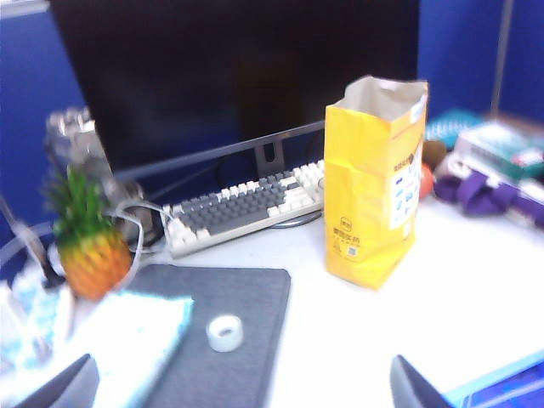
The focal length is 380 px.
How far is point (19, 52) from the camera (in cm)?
65.2
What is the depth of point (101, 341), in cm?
47.3
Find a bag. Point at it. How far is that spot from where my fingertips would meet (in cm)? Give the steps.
Where the fingertips would meet: pixel (241, 359), depth ~ 9.5 cm
Bag: pixel (375, 127), depth ~ 45.4 cm
Ahead = object depth - fingertip depth = 45.4 - 9.5 = 35.9 cm
Right of the fingertips ~ 12.2 cm
Down from the fingertips ~ -12.9 cm
Total distance = sqrt(ahead**2 + right**2 + down**2) = sqrt(35.9**2 + 12.2**2 + (-12.9)**2) = 40.1 cm
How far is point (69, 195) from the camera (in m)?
0.571
